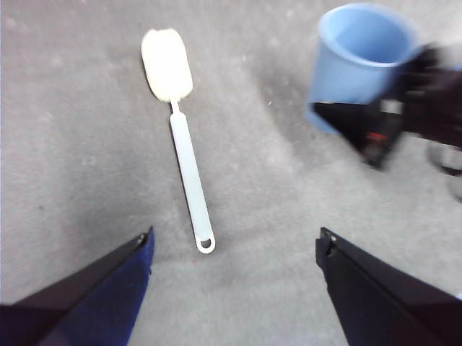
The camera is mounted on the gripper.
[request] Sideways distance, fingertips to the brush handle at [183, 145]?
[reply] Left by 6.0 cm.
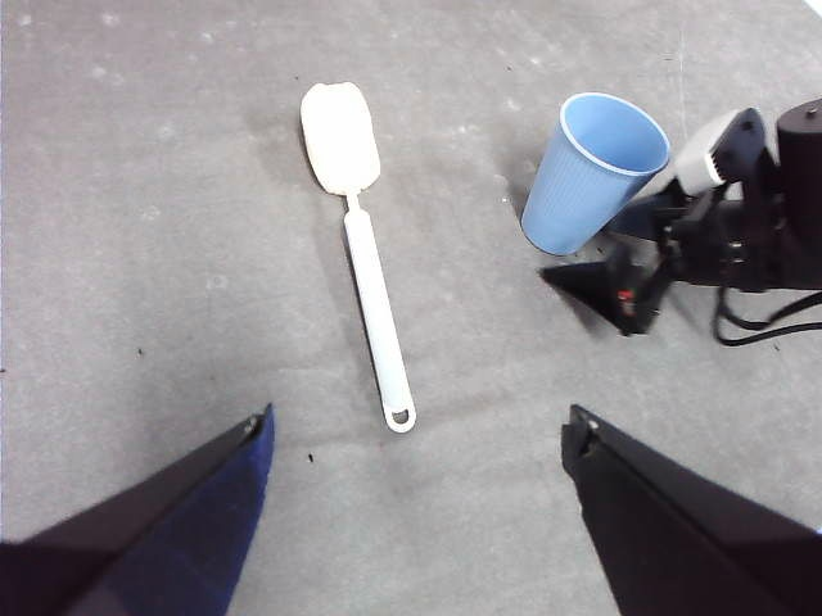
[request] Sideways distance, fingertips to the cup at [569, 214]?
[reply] Right by 11.3 cm.
